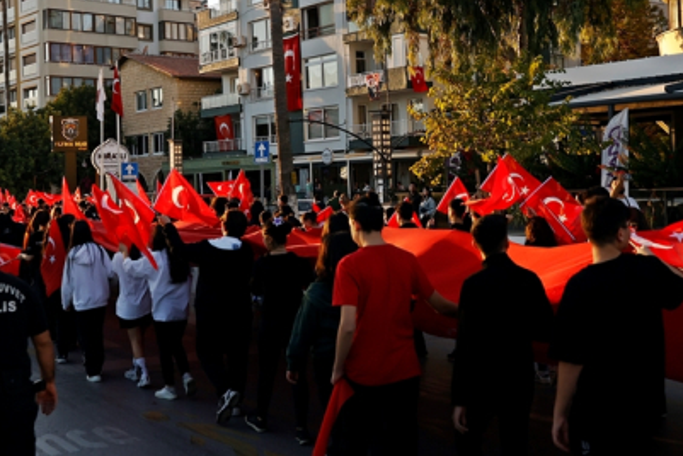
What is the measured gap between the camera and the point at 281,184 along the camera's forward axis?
22.8 meters

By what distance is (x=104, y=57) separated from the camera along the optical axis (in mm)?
77193

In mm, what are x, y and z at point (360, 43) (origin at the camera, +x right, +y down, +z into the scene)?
(900, -8889, 44198)

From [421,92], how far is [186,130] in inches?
784

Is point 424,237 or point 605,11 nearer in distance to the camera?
point 424,237

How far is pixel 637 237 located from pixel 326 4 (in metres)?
39.7

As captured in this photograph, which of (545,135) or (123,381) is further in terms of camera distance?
(545,135)

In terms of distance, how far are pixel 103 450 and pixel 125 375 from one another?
302 cm

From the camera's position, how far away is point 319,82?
152ft

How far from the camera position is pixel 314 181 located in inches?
1828

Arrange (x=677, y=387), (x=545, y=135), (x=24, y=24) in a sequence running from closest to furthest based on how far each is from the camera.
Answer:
(x=677, y=387) < (x=545, y=135) < (x=24, y=24)

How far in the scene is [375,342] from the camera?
17.3ft

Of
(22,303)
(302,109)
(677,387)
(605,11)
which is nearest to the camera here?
(22,303)

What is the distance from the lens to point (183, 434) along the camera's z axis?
803cm

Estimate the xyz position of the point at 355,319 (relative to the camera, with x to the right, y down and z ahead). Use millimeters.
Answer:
(74, 504, 5223)

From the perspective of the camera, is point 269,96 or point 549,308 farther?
point 269,96

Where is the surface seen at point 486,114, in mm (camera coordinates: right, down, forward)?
(3225, -2535, 20717)

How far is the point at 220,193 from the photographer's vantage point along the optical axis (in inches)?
723

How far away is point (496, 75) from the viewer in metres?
21.0

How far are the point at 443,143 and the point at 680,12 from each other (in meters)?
10.2

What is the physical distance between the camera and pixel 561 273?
701 centimetres

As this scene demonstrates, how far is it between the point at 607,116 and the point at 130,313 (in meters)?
20.9

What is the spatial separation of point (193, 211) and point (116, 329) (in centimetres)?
261
